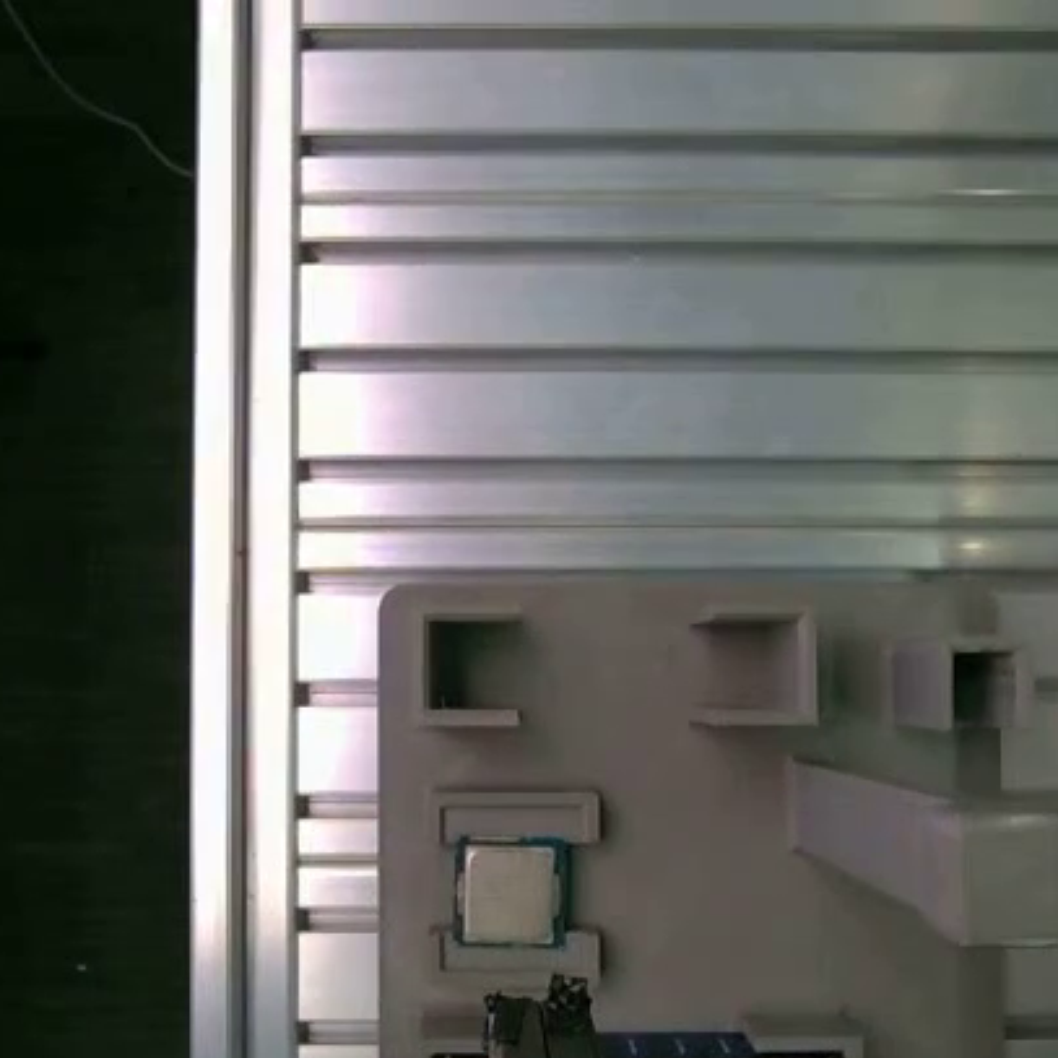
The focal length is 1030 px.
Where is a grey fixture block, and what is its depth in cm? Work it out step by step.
Location: (986, 877)
Edge pixels: (917, 914), (942, 798)
Size in pixels = √((942 - 917)² + (914 - 798)²) = 119 px
Actual size ≈ 2.8 cm
Distance = focal length · actual size / size in pixels = 1030 · 2.8 / 119 = 24.2 cm
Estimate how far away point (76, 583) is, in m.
1.230
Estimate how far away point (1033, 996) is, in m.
0.365
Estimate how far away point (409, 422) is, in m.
0.373
